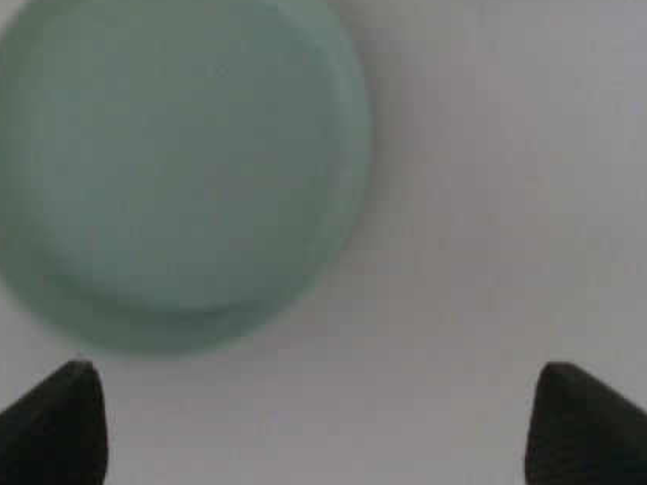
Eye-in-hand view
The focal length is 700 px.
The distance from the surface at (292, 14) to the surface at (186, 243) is 11.9cm.
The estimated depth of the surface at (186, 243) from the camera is 31.8cm.
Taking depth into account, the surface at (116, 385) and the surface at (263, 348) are 7.0cm apart.
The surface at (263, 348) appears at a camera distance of 31.1cm.
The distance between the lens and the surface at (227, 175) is 32.0cm.
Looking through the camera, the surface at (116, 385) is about 31.3cm away.
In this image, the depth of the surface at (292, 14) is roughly 32.8cm.
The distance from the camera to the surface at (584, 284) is 30.7cm.
